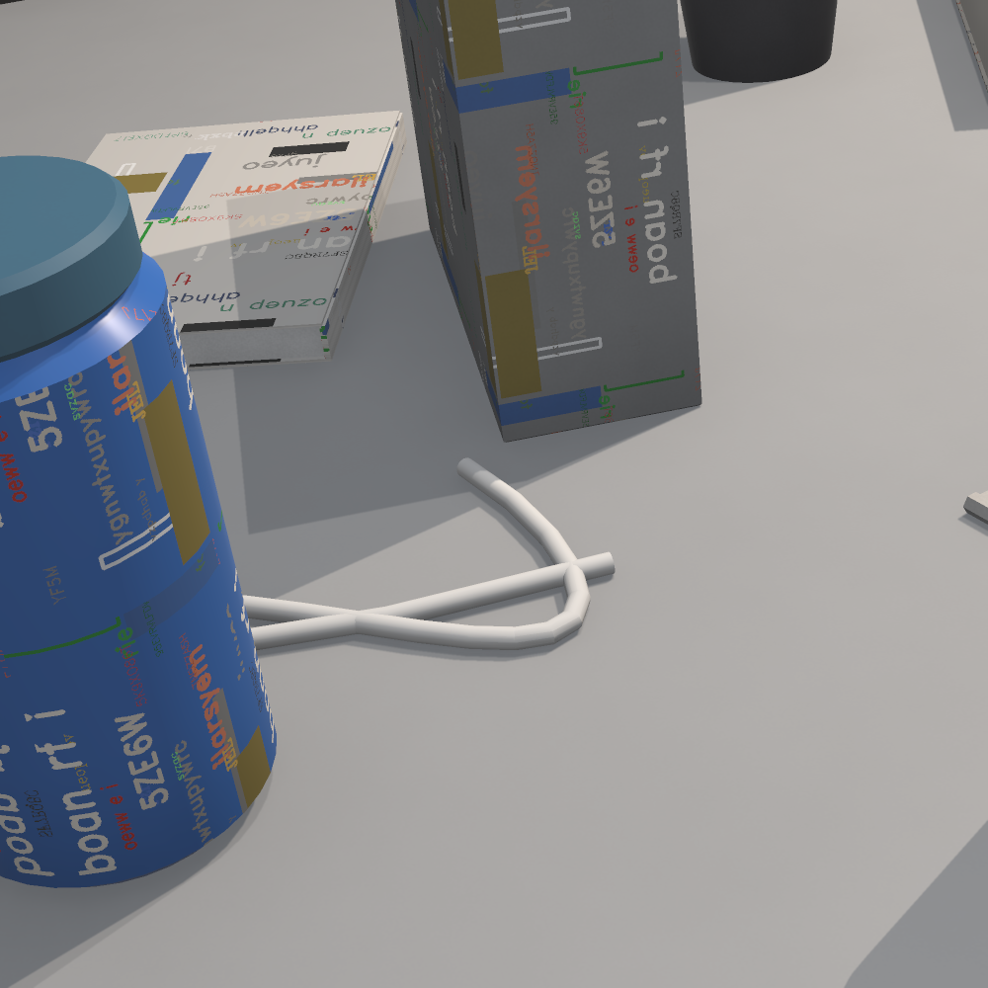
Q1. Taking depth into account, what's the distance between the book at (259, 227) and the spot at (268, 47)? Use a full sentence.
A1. Measured point to point, the book at (259, 227) and the spot at (268, 47) are 24.7 centimetres apart.

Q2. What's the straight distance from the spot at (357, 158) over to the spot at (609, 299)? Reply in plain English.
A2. Straight-line distance, the spot at (357, 158) to the spot at (609, 299): 21.4 centimetres.

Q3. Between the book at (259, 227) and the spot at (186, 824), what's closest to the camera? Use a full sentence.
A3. Between the book at (259, 227) and the spot at (186, 824), the one that comes first in depth is the spot at (186, 824).

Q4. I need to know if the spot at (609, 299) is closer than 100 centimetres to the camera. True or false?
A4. true

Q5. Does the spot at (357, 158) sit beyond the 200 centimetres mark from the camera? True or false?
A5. false

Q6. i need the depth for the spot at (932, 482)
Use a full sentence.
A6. The camera is separated from the spot at (932, 482) by 46.8 centimetres.

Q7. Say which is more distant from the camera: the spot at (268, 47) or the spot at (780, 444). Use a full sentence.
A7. Measured from the camera, the farther of the spot at (268, 47) and the spot at (780, 444) is the spot at (268, 47).

